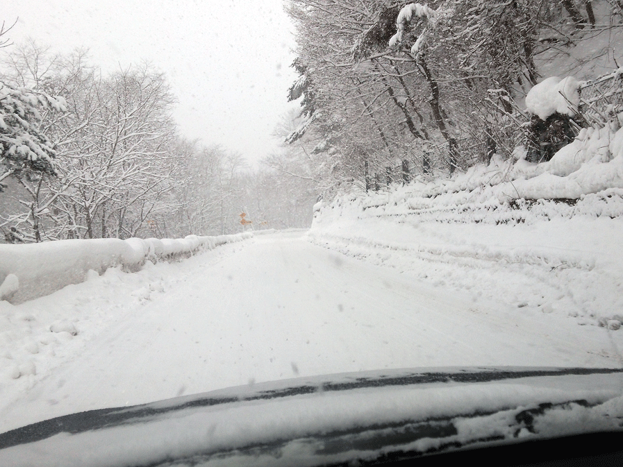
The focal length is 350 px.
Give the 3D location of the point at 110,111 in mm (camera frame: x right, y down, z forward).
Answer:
(-9296, -5737, 17341)

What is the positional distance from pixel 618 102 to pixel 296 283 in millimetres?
6854

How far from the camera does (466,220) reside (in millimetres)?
8589

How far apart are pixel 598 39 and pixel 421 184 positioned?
6747 mm

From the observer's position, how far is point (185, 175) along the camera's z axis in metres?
30.4

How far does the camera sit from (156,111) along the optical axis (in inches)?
787

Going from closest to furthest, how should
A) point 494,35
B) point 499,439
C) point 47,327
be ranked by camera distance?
point 499,439 → point 47,327 → point 494,35

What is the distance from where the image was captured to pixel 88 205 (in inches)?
619

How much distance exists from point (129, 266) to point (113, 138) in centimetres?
1099

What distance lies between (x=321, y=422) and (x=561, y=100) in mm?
8072

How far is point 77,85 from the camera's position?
1740 cm

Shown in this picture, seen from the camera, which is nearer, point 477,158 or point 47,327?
point 47,327

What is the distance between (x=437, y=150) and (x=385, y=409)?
12273 mm

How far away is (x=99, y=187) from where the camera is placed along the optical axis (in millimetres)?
15788

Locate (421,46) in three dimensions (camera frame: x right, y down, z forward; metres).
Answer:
(3.37, -5.64, 10.15)

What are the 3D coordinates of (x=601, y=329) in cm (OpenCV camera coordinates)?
(308, 102, 336)

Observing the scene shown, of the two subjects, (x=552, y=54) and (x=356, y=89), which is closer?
(x=552, y=54)

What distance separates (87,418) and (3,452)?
34cm

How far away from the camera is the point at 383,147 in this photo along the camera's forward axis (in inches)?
665

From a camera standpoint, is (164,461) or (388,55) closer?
(164,461)

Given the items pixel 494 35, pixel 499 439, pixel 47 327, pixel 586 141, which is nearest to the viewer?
pixel 499 439

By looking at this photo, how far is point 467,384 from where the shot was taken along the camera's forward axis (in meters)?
1.41

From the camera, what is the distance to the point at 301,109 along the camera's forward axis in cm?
2818
